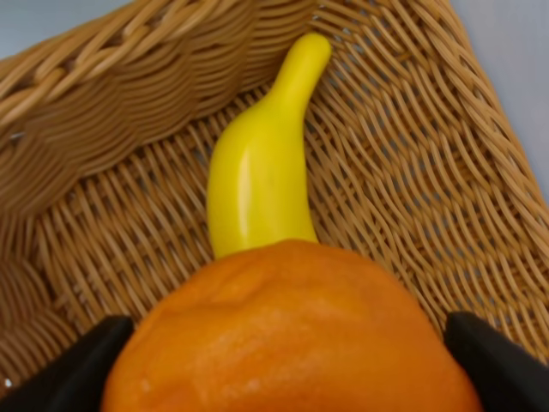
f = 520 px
Prompt: For the tan basket located at column 117, row 107, what's the left/right correction for the gripper? [cm]
Response: 5.4 cm to the left

Prompt: Which vertical adjustment, up or down in the camera picture, aims the jaws straight at the tan basket located at column 117, row 107?
Response: Up

Prompt: How far past the fingertips, in the pointing direction, is the tan basket located at column 117, row 107? [cm]
Response: 6.5 cm

